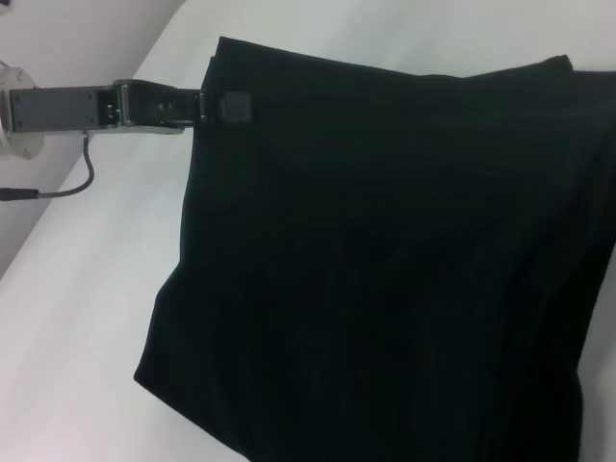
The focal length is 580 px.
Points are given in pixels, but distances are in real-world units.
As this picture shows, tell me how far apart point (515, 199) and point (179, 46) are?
53.9cm

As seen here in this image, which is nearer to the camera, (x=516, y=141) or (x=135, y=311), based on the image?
(x=516, y=141)

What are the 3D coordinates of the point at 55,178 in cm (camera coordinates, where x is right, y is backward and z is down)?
(-35.7, -81.3, -7.5)

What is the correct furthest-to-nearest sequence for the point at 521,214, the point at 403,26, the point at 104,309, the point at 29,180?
1. the point at 29,180
2. the point at 104,309
3. the point at 403,26
4. the point at 521,214

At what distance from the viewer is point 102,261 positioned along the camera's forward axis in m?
0.539

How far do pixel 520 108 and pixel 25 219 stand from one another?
711 mm

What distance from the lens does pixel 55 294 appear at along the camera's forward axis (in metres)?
0.576

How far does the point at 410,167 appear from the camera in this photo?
1.048 feet

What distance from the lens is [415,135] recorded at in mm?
330

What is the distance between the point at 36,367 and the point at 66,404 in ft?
0.290

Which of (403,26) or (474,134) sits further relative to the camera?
(403,26)

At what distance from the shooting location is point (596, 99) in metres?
0.273

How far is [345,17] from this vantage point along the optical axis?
1.536 feet

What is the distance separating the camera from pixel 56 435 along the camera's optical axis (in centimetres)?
44.6

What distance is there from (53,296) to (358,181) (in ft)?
1.240

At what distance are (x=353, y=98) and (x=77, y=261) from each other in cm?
34.8

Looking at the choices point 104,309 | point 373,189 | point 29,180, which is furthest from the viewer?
point 29,180

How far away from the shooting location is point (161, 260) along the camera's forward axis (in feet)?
1.528

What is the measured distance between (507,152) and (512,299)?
77 millimetres

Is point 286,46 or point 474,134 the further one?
point 286,46

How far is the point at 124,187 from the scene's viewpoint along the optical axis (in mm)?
595

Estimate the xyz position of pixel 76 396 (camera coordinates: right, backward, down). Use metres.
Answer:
(-0.182, -0.453, 0.126)

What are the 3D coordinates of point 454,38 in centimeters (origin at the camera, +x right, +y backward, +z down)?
(8.7, -36.5, -12.1)
